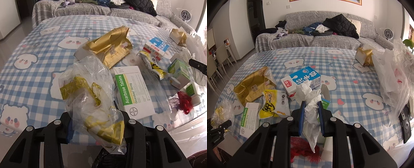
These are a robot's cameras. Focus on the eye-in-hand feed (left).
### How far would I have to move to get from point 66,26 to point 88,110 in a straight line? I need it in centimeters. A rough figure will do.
approx. 42 cm

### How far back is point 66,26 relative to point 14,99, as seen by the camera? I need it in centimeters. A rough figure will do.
approx. 20 cm

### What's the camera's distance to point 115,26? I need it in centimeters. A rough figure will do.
approx. 38 cm

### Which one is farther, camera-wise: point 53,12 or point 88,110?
point 53,12

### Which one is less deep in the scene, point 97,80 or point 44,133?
point 44,133

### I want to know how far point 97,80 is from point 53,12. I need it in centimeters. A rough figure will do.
approx. 113 cm

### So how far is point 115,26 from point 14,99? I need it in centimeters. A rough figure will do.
approx. 46 cm

